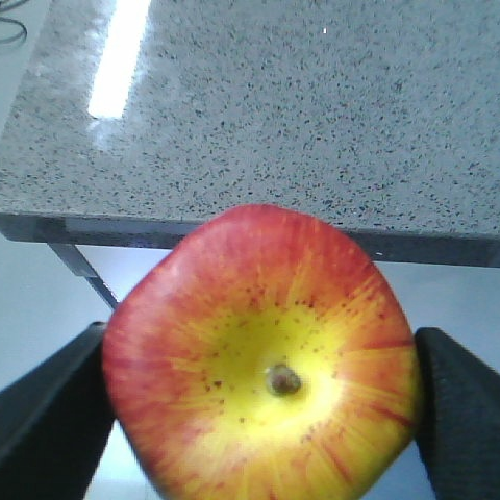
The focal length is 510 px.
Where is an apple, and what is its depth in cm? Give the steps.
Position in the image: (261, 372)
Opposite edges: (103, 352), (416, 352)
Size in pixels = 416 - 103 = 313 px
Actual size ≈ 6.4 cm
Distance from the camera = focal length × actual size / size in pixels = 510 × 6.4 / 313 = 10.4 cm
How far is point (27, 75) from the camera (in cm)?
36.3
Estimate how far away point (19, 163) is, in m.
0.327
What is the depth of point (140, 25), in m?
0.387
